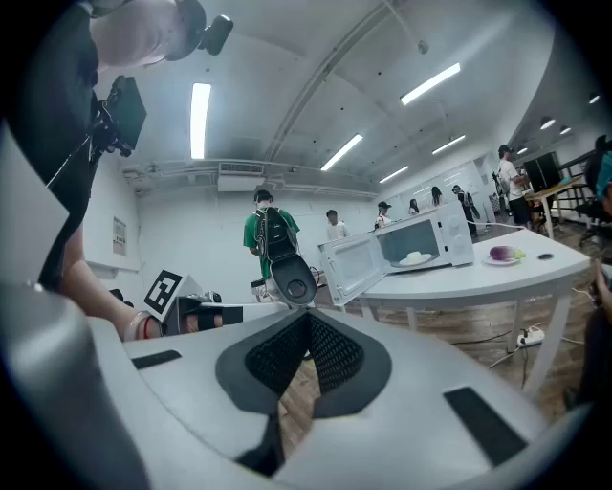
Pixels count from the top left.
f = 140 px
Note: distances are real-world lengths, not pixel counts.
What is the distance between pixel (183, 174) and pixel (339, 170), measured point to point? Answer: Approximately 14.3 feet
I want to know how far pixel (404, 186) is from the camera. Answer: Approximately 15.8 feet
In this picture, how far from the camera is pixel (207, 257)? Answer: Approximately 8.6 feet
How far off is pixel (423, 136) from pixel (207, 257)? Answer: Approximately 22.9 feet
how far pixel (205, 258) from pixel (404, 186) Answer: Approximately 22.1 feet
